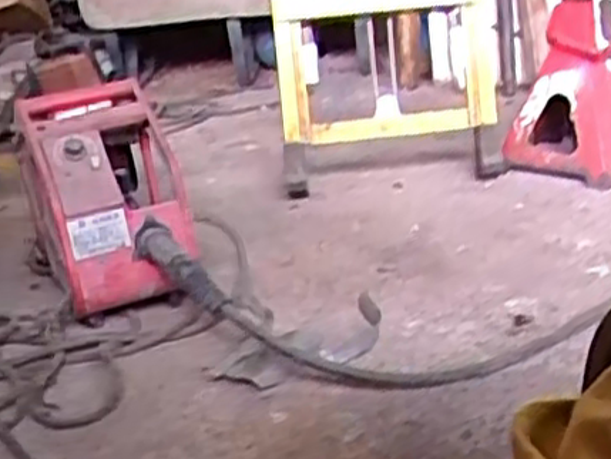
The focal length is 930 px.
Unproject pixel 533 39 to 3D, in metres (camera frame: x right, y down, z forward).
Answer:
(0.575, -0.479, 2.349)

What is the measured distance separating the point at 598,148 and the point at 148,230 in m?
0.86

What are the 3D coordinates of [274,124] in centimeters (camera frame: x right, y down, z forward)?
(-7.7, -25.6, 228.5)

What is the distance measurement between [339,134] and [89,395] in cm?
71.3

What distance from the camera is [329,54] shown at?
2597 mm

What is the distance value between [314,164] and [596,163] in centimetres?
53.5

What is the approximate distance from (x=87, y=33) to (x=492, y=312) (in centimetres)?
140.6

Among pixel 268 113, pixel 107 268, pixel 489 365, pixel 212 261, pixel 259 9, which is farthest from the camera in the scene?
pixel 259 9

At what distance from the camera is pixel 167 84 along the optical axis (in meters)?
2.60

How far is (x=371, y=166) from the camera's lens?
187.5 cm

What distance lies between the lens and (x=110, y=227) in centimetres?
128.9

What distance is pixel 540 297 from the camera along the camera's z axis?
1330 millimetres

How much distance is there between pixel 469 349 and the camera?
122.2 centimetres

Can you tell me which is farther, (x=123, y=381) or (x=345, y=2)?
(x=345, y=2)

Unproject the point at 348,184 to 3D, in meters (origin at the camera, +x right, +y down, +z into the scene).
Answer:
(0.084, -0.088, 1.824)

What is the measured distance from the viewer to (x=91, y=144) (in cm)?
130.5

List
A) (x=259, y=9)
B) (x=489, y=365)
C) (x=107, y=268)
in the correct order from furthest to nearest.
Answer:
(x=259, y=9)
(x=107, y=268)
(x=489, y=365)

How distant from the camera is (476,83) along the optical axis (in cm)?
171.7

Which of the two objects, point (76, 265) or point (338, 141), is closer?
point (76, 265)

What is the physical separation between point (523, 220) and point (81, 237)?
74.7 centimetres

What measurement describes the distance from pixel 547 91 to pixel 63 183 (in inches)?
36.06

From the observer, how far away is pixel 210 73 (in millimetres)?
2783

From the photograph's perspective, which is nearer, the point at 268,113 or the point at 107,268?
the point at 107,268
